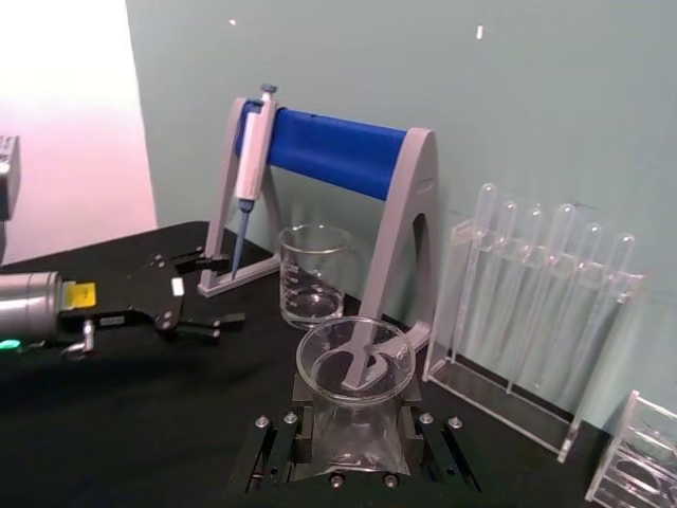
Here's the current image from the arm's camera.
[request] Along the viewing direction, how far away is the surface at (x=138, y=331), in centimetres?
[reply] 51.7 centimetres
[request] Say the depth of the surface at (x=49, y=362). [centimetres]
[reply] 45.7 centimetres
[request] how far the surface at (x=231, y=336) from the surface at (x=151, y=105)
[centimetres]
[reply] 65.1 centimetres
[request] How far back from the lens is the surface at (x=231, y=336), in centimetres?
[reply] 52.2 centimetres
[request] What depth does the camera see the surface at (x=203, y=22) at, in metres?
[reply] 0.701 metres
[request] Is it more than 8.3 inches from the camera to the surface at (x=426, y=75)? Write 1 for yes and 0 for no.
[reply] 1
